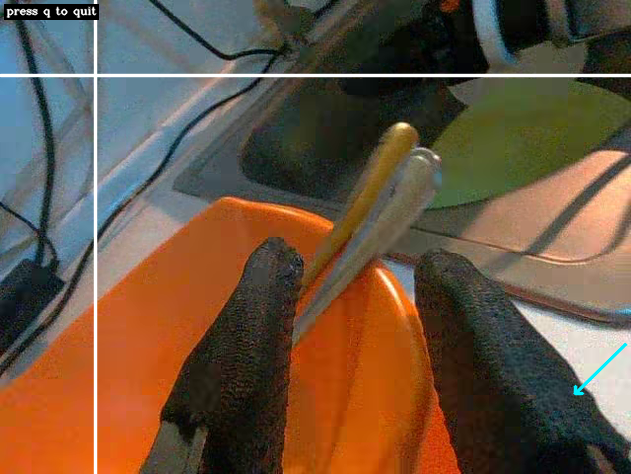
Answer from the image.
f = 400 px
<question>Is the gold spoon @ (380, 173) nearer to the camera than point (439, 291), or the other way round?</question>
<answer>point (439, 291)</answer>
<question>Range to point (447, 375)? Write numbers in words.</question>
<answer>eight centimetres</answer>
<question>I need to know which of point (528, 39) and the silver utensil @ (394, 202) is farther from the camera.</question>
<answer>point (528, 39)</answer>
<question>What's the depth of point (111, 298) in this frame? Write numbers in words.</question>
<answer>twenty-one centimetres</answer>
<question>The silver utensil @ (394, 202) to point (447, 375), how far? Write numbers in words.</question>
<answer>six centimetres</answer>
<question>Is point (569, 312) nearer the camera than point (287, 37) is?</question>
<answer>yes</answer>
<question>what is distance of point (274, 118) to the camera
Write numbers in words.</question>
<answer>forty-six centimetres</answer>
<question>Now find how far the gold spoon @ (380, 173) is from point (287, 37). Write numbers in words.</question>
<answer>forty-five centimetres</answer>
